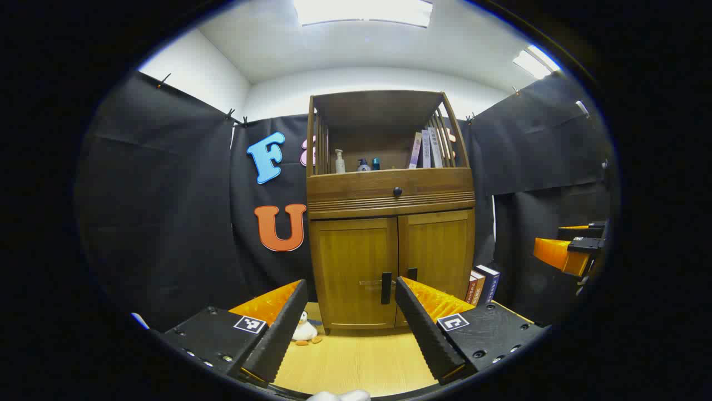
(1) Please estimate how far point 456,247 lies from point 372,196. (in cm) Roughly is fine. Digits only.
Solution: 29
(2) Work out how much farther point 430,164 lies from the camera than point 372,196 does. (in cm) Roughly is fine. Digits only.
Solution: 19
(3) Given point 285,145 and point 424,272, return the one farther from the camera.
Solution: point 285,145
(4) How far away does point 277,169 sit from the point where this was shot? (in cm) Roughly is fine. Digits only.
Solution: 80
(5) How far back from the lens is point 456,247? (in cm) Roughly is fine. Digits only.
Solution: 42
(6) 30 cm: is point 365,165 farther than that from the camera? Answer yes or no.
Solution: yes
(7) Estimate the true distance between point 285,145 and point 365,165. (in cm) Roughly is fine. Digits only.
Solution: 44
